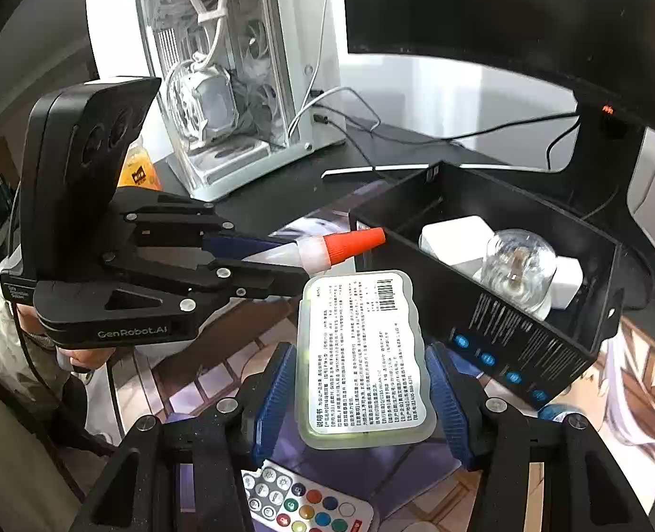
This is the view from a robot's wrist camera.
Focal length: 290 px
Out of the bottle located at column 328, row 246 and the white label located at column 364, row 353, the one further from the camera is the bottle.
The white PC case located at column 238, row 68 appears at a camera distance of 42.3 centimetres.
The z-distance from the camera to the black open box located at column 528, row 348 is 12.1 centimetres.
Of the point at column 193, row 169 and the point at column 131, row 165, the one farther from the camera is the point at column 193, row 169.
From where the picture was taken, the point at column 246, row 165 is about 42.3 centimetres away.
